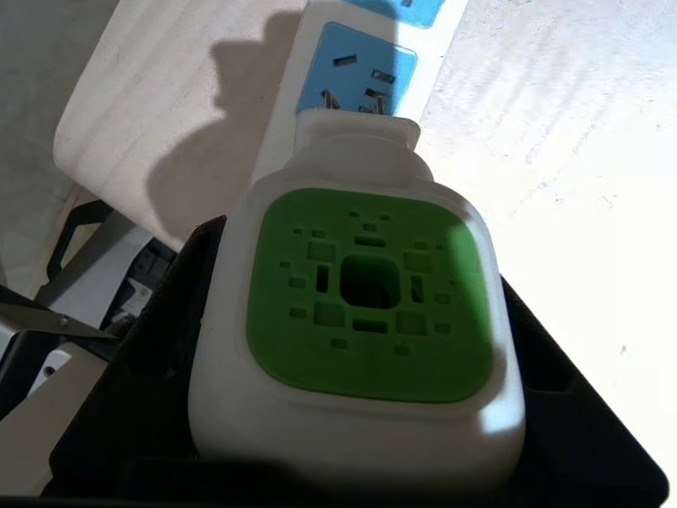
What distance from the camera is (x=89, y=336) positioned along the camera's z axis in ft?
1.398

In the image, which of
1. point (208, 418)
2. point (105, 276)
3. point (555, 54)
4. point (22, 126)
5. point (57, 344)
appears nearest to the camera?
point (208, 418)

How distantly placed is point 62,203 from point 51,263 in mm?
257

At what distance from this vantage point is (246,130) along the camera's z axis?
0.201 metres

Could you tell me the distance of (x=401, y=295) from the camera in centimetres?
7.5

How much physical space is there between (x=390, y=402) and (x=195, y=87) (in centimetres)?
17.5

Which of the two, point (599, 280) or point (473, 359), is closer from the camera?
point (473, 359)

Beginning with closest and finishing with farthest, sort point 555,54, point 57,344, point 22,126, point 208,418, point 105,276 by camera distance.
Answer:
point 208,418
point 555,54
point 57,344
point 105,276
point 22,126

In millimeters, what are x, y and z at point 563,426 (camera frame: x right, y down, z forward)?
(35, 27, 77)

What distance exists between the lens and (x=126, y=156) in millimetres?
206

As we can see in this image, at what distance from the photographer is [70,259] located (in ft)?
2.675

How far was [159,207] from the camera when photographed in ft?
0.690

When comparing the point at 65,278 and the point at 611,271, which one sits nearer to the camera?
the point at 611,271

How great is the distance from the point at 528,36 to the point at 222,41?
121 mm

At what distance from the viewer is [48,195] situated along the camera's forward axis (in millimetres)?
1017

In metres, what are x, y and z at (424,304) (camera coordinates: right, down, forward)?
(0.013, 0.008, 0.075)

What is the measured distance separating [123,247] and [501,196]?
28.84 inches

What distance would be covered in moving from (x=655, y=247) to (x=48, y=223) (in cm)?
116.6

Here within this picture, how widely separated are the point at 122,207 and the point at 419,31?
150 millimetres

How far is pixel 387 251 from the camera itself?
3.10 inches

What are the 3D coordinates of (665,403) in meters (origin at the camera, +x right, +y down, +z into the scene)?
(0.145, 0.067, 0.223)

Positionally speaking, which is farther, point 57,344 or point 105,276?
point 105,276

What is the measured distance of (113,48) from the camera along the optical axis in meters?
0.191
